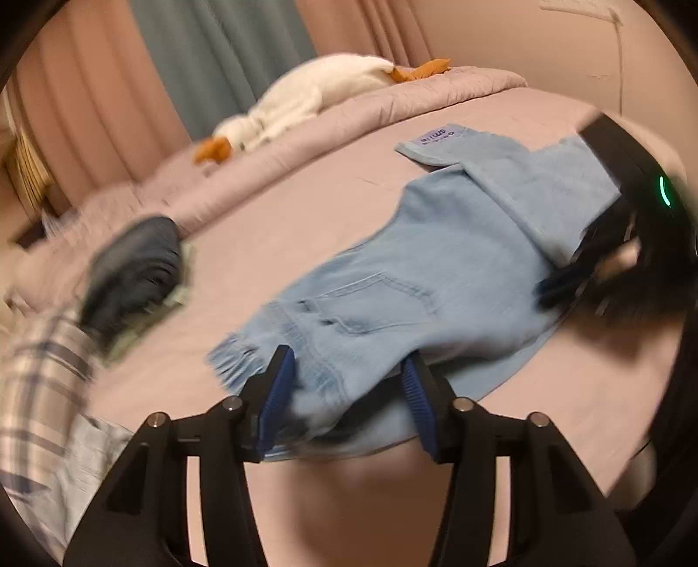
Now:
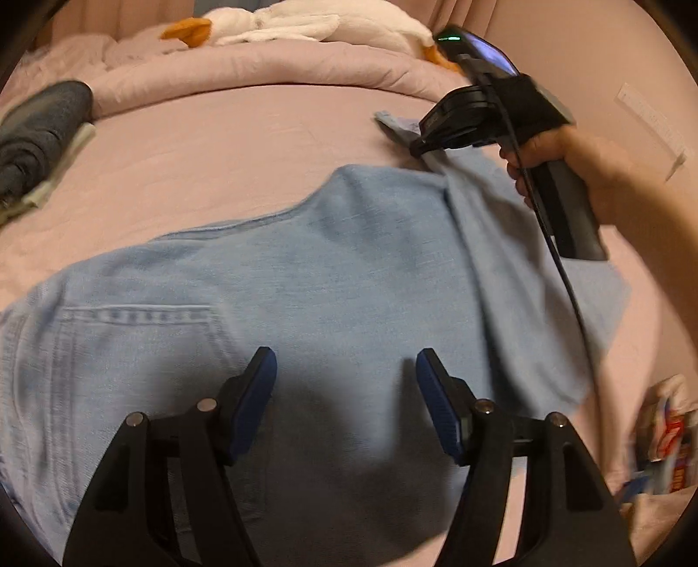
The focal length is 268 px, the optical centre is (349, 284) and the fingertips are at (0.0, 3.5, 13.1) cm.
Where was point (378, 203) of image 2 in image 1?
[434, 193]
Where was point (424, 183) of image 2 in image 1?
[451, 172]
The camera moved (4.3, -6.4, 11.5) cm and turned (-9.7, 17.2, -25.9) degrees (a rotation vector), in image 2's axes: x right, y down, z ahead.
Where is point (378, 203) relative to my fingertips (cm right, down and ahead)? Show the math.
In image 1: (434, 193)
Lens distortion: too large to triangulate
Depth ≈ 15.5 cm
Right of the camera ≈ 1.8 cm
Down from the camera ≈ -4.9 cm
Offset = (right, down, depth) - fingertips = (1.8, -4.9, 15.5) - (0.0, 3.5, 13.1) = (1.8, -8.4, 2.4) cm
Would the fingertips close on that exact spot? no
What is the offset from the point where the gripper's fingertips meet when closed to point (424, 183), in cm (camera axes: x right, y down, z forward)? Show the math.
In image 1: (451, 172)
Lens distortion: too large to triangulate
Depth ≈ 17.8 cm
Right of the camera ≈ 5.4 cm
Down from the camera ≈ -7.3 cm
Offset = (right, down, depth) - fingertips = (5.4, -7.3, 17.8) - (0.0, 3.5, 13.1) = (5.4, -10.8, 4.7) cm
Would the fingertips close on that exact spot? no
